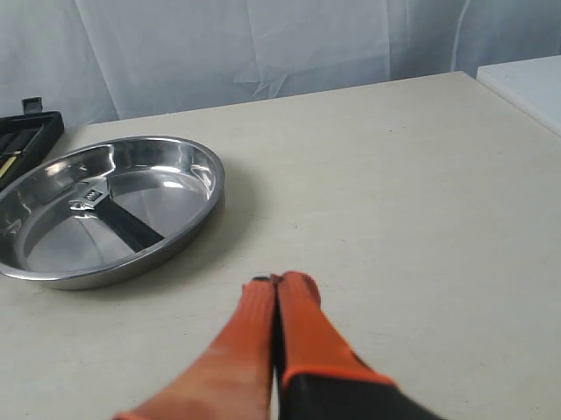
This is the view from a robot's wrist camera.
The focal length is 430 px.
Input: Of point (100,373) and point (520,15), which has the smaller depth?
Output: point (100,373)
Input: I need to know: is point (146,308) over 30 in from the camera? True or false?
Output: false
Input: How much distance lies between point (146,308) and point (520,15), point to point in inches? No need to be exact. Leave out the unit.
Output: 30
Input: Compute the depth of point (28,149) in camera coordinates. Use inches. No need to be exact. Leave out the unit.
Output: 22
